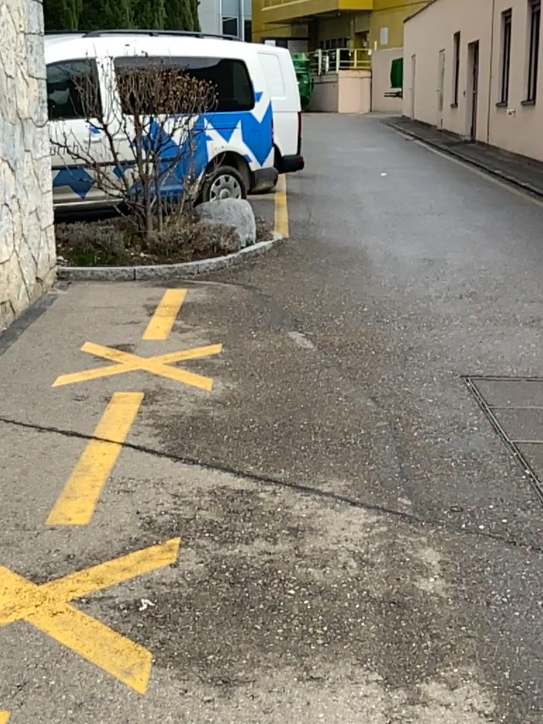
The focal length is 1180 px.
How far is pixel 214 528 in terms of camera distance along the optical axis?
4086mm

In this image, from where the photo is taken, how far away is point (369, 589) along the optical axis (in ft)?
11.9

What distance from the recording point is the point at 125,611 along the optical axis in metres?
3.42

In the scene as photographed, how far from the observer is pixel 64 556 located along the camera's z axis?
385 centimetres

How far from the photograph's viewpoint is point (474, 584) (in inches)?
146

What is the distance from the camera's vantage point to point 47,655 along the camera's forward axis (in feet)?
10.4

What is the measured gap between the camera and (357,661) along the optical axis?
318 centimetres

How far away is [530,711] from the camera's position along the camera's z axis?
2941mm
